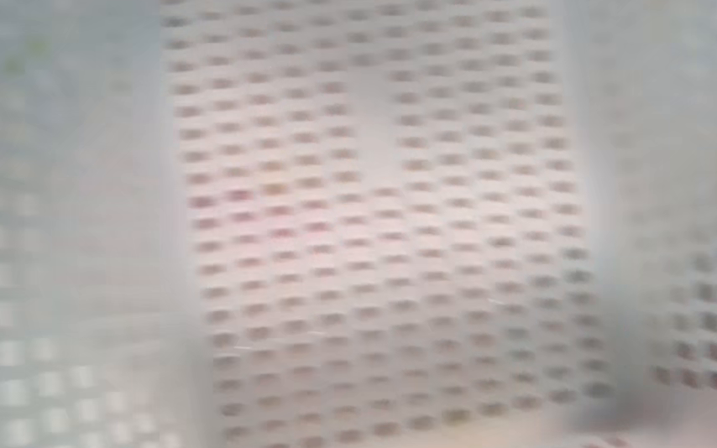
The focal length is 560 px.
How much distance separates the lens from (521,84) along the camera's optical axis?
0.867 ft

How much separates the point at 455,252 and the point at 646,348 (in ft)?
0.307

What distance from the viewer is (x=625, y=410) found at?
24.8 cm

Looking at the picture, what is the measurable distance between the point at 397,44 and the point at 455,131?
4.6 cm

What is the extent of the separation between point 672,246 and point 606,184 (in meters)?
0.043

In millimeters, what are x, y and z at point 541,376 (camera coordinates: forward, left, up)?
(249, -84, -66)

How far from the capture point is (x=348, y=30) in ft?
0.873

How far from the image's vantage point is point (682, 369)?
22.7cm

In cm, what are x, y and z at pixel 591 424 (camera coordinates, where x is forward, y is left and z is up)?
(24.7, -10.7, -8.7)

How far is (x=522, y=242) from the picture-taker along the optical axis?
25.6cm

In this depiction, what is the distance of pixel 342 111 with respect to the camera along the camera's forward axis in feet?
0.859

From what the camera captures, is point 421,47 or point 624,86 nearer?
point 624,86

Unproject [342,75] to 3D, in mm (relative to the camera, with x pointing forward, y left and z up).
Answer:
(264, 7, 62)

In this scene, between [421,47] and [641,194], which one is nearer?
[641,194]

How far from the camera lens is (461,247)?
256 mm

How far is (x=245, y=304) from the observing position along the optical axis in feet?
0.824

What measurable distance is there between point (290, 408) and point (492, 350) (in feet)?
0.307

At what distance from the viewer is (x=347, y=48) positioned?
265mm

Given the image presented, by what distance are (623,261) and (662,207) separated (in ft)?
0.106

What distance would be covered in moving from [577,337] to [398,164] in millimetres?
110
